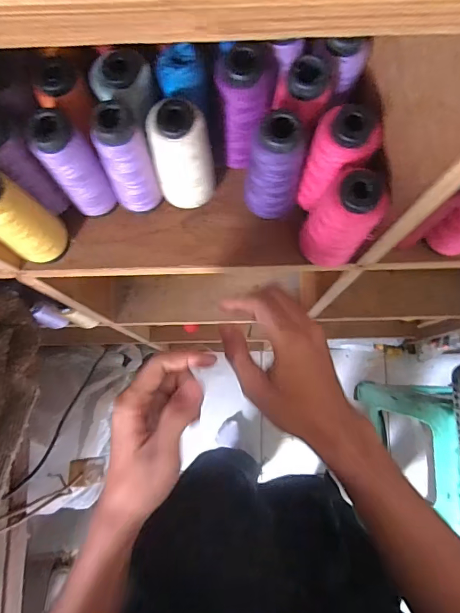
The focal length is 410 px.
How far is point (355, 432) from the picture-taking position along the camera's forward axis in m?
0.32

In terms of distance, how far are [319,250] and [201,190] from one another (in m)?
0.12

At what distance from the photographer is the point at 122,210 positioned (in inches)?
15.82

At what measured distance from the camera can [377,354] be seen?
4.443 feet

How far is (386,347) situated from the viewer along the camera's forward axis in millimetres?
1320

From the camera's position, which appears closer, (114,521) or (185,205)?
(114,521)

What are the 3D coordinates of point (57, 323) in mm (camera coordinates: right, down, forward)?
(-289, 28, 679)

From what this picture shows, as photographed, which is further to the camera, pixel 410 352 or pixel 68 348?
pixel 410 352

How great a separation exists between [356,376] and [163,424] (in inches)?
49.01

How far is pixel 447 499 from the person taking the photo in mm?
825

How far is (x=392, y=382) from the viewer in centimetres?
130.9

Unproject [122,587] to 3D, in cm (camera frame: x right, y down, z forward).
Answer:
(-8.1, 21.1, 30.7)

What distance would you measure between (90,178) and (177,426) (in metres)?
0.22

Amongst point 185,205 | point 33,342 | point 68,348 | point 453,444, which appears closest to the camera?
point 185,205

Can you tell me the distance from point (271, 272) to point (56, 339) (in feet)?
2.11

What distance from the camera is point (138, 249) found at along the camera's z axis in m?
0.40

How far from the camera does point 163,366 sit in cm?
30.0

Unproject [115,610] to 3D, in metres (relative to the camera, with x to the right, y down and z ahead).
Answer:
(-0.085, 0.225, 0.303)

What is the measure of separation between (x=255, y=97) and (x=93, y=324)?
0.49m

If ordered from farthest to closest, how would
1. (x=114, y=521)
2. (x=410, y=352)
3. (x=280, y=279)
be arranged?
1. (x=410, y=352)
2. (x=280, y=279)
3. (x=114, y=521)

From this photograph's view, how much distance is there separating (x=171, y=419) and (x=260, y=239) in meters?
0.20

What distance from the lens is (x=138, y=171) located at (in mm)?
337

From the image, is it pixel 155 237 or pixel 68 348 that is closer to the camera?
pixel 155 237
